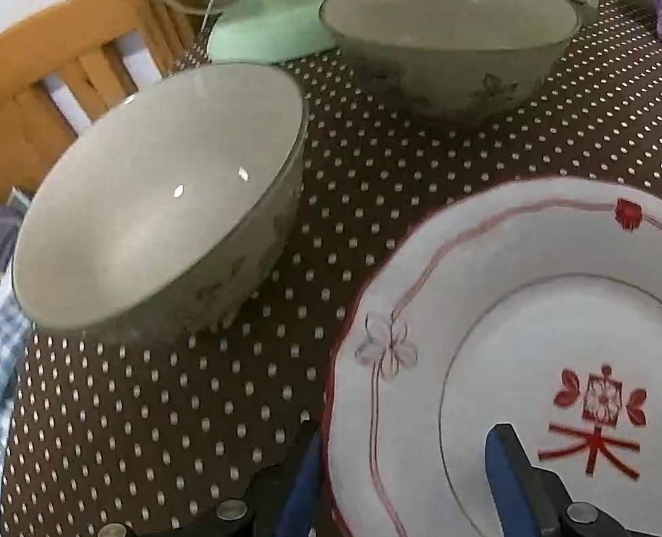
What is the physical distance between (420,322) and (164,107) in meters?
0.145

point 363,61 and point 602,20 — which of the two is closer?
point 363,61

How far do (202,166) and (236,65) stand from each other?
46mm

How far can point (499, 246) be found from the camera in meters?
0.134

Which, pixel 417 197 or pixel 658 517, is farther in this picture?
pixel 417 197

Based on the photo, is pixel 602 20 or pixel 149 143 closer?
pixel 149 143

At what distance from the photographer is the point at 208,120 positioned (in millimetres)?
167

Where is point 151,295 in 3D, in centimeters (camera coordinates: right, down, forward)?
(-4.6, 0.6, 9.8)

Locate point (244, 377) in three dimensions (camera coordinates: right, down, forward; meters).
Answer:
(-0.035, 0.042, 0.160)

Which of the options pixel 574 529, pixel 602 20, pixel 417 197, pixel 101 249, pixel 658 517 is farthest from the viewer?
pixel 602 20

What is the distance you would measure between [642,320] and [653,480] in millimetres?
61

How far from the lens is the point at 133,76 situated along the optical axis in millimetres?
488

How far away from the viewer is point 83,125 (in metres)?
0.555

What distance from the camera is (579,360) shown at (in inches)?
4.85

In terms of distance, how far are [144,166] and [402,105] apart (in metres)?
0.121

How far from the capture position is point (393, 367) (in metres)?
0.118

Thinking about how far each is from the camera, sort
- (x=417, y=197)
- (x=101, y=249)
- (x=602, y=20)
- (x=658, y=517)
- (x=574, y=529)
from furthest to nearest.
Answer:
(x=602, y=20), (x=417, y=197), (x=101, y=249), (x=658, y=517), (x=574, y=529)

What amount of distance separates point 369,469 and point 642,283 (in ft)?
0.407

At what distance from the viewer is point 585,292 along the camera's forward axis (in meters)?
0.135

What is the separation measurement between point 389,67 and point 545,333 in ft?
0.397

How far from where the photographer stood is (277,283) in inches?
7.08

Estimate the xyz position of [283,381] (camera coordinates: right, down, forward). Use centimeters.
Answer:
(-1.9, 4.3, 15.5)

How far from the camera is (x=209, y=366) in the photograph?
16.6 cm
